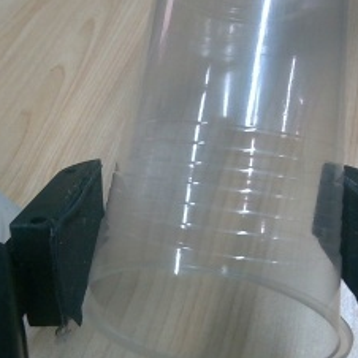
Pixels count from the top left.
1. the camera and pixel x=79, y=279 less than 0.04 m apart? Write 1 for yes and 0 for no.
0
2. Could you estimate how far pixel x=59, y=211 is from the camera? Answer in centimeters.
7.4 cm
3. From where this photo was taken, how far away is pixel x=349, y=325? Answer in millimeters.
138 mm
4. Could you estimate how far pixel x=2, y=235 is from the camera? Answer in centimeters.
12.8 cm
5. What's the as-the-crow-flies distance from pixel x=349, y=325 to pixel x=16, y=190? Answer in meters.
0.181 m
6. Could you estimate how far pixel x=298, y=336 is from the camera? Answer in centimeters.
13.7 cm
